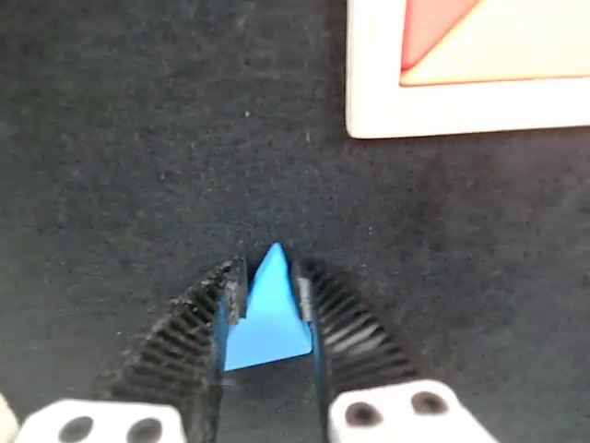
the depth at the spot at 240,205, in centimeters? Around 10.9 centimeters.
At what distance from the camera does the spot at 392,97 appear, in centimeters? The depth is 9.1 centimeters.
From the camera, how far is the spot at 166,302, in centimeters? I'd estimate 12.7 centimeters.
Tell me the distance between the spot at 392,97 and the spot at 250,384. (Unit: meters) Looks like 0.104 meters.
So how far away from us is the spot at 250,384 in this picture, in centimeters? I'd estimate 14.2 centimeters.
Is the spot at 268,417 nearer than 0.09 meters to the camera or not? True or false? False
